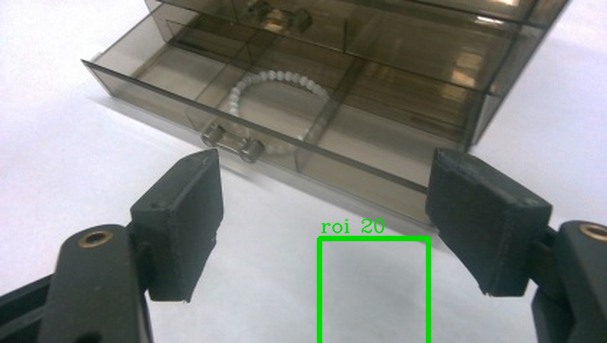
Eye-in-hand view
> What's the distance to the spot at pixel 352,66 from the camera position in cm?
19.0
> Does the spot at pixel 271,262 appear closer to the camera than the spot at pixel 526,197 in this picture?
No
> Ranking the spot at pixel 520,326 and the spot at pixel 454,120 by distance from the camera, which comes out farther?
spot at pixel 454,120
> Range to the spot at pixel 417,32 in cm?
13.9
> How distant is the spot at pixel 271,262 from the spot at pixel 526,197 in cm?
10.7
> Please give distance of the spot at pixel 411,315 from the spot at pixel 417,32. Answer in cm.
12.4
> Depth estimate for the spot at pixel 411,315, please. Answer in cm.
13.1
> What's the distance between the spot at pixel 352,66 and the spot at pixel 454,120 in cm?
6.9
